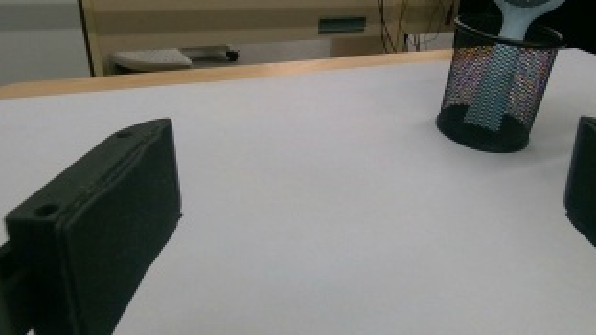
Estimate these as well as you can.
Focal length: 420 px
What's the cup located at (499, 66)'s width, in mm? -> 74
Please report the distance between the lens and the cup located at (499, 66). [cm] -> 32.5
